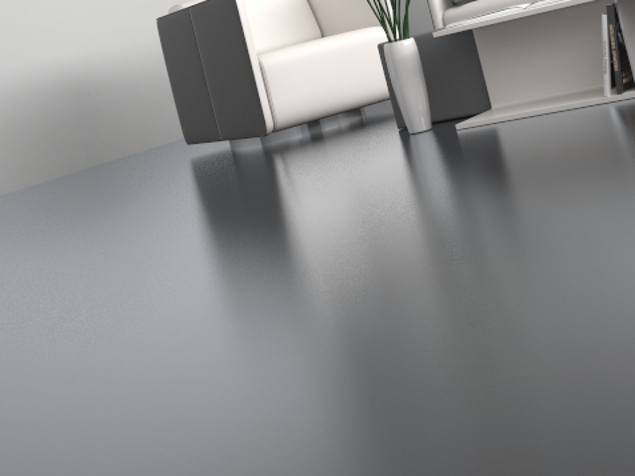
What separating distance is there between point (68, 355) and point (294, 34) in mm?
3774

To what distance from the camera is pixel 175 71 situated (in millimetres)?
5387

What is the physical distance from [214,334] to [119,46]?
5217 millimetres

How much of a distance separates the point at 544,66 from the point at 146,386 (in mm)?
2514

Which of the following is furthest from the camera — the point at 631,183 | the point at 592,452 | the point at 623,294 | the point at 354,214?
the point at 354,214

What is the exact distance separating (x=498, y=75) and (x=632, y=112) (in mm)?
882

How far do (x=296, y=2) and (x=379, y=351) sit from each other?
14.0ft

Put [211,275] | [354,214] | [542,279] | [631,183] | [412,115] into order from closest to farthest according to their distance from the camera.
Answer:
[542,279] < [631,183] < [211,275] < [354,214] < [412,115]

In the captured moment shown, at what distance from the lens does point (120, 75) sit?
6.72 meters

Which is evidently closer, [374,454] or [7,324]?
[374,454]

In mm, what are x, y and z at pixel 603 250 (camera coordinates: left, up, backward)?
(-397, -15, -1661)

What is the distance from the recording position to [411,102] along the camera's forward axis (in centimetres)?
387

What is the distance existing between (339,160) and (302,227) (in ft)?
3.78

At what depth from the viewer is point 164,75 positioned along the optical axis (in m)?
7.01

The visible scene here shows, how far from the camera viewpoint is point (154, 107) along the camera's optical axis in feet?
22.7

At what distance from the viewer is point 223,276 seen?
2195mm

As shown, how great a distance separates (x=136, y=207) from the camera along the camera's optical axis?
12.4 ft

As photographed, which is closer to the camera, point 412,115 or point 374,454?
point 374,454

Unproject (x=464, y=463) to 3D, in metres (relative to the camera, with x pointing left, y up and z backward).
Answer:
(-0.12, -0.19, -1.05)

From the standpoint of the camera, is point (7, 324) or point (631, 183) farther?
point (7, 324)

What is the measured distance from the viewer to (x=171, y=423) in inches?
54.2

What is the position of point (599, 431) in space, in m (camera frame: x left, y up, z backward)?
(-0.24, -0.16, -1.04)

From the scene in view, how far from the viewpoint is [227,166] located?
4.46 meters
